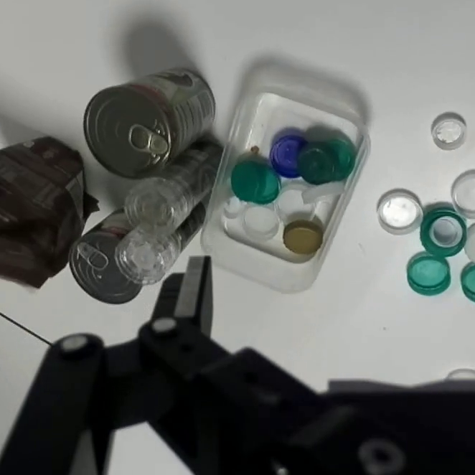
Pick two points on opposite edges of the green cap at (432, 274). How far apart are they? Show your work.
Actual size ≈ 3.9 cm
Edge pixels: (407, 274), (450, 274)
Size in the image = 450 - 407 = 43 px
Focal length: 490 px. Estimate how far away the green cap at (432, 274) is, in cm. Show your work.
Distance from the camera = focal length * actual size / size in the image = 490 * 3.9 / 43 = 44.4 cm
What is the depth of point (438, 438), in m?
0.078
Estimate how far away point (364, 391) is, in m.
0.089
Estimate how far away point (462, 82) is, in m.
0.402
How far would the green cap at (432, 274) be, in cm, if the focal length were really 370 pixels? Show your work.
Distance from the camera = focal length * actual size / size in the image = 370 * 3.9 / 43 = 33.6 cm
